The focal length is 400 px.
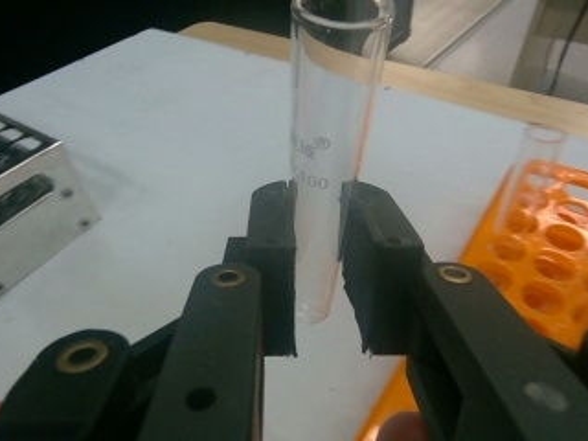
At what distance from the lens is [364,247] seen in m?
0.09

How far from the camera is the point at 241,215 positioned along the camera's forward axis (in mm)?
309

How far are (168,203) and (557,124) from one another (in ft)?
1.26

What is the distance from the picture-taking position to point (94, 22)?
0.78 m

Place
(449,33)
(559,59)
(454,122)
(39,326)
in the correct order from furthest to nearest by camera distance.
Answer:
(449,33) → (559,59) → (454,122) → (39,326)

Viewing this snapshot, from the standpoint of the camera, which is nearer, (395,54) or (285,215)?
(285,215)

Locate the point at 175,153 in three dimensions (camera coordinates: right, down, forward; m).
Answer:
(-0.111, -0.063, 0.373)

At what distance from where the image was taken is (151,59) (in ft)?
1.73

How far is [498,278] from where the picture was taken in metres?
0.20

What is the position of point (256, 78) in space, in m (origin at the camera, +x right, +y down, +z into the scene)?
(-0.044, -0.168, 0.470)

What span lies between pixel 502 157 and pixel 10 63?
0.80 m

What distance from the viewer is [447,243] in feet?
0.91

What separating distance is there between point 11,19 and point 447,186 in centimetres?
78.0

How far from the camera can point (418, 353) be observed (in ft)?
0.25

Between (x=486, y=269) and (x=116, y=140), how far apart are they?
1.150 feet

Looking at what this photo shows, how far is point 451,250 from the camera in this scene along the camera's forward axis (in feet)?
0.89

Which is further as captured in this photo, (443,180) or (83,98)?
(83,98)
